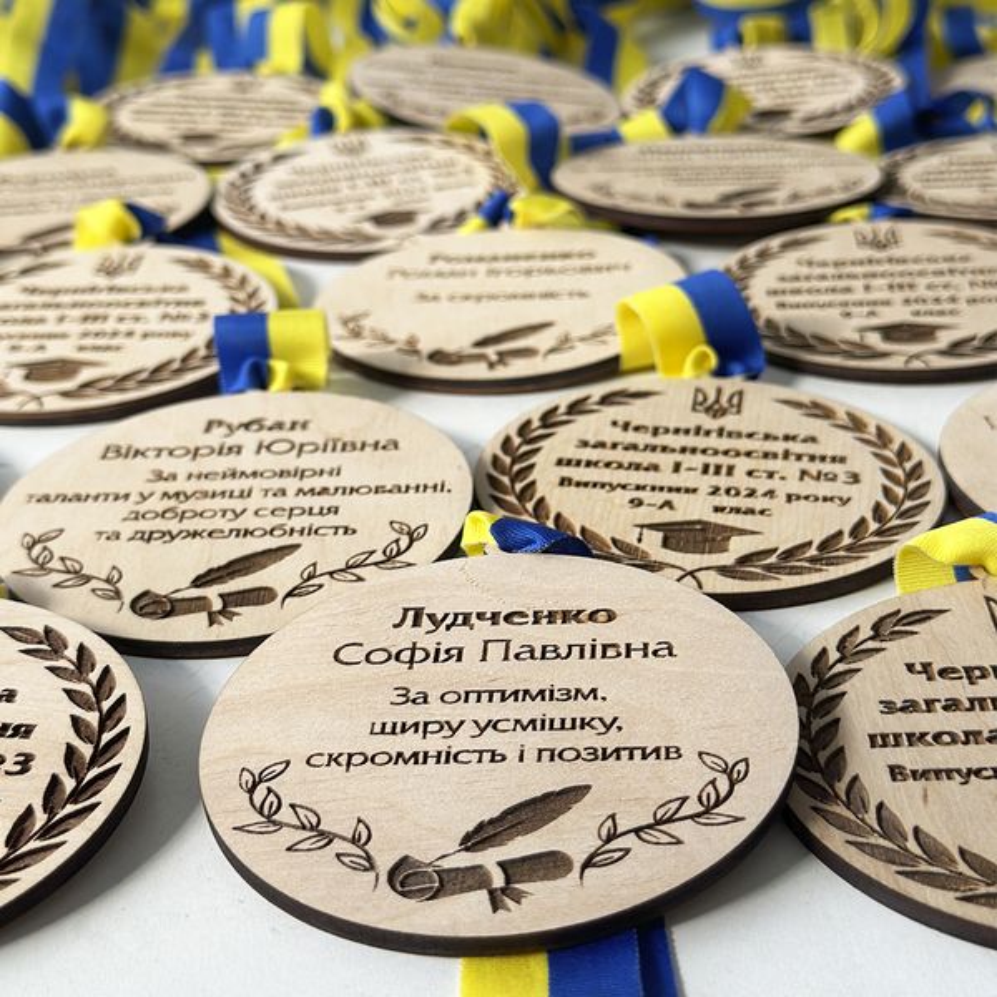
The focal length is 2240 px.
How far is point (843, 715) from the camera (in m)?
0.264
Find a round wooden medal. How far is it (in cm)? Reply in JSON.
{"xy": [496, 755], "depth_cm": 25.9}
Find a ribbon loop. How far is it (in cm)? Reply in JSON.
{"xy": [690, 329], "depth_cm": 33.2}
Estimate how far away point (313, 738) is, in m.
0.261
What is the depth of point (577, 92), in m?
0.457
